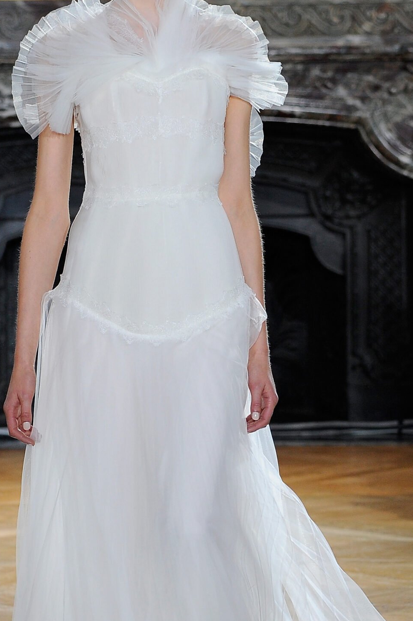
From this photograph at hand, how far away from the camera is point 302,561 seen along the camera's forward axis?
4.09 m

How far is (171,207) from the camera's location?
12.2ft

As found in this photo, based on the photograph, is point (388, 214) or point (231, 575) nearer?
point (231, 575)

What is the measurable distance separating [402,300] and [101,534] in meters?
10.8

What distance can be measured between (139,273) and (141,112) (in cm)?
23

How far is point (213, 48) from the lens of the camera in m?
3.78

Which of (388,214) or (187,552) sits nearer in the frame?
(187,552)

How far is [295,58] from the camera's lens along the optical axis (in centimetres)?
1347

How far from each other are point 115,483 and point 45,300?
30cm

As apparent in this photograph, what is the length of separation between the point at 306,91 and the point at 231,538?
9995 mm

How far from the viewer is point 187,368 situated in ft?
12.0

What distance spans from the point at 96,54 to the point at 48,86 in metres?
0.11

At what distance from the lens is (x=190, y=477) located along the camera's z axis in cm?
366

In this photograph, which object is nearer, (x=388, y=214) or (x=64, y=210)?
(x=64, y=210)

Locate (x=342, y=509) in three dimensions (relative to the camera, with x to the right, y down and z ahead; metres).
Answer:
(0.48, 0.70, 9.17)

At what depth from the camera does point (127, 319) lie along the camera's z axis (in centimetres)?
368

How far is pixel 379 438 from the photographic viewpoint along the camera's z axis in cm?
1365

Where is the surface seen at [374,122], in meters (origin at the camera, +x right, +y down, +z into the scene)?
(0.88, -0.98, 13.70)

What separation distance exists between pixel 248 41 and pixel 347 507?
18.2ft

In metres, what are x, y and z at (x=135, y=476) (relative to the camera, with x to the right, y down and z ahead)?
(-0.10, 0.23, 3.68)

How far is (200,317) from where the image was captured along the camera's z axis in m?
3.69
